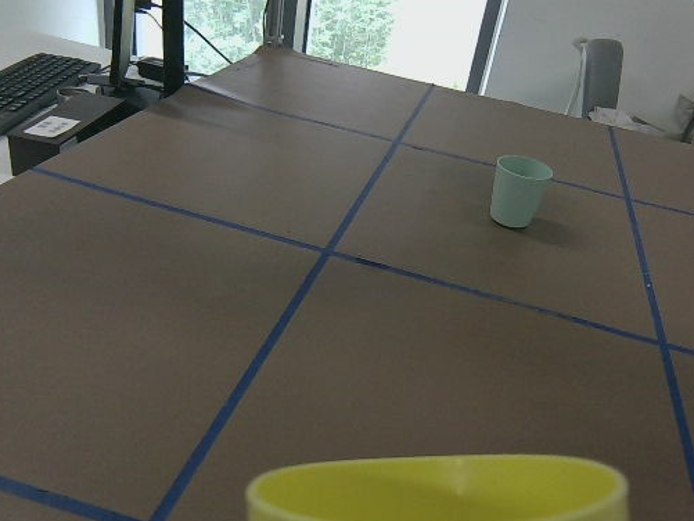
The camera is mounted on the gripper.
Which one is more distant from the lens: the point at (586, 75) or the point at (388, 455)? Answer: The point at (586, 75).
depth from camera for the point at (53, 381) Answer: 54.0 cm.
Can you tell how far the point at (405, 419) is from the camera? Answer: 55.8 cm.
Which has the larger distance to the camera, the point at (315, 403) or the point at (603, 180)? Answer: The point at (603, 180).
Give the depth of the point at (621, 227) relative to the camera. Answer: 94.8 cm.
